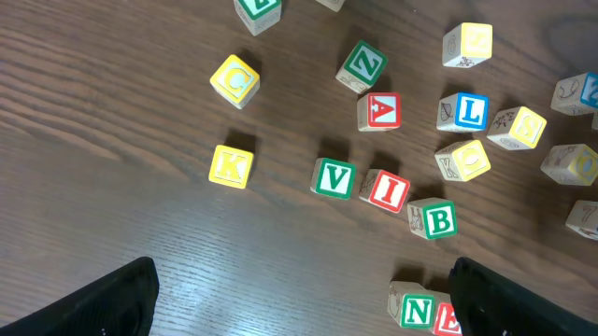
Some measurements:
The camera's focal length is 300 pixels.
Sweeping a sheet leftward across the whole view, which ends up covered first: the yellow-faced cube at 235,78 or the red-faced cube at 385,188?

the red-faced cube

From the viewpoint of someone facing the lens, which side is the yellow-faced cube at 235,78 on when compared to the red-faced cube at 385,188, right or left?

right

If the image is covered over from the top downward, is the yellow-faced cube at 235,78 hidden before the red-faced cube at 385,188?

yes

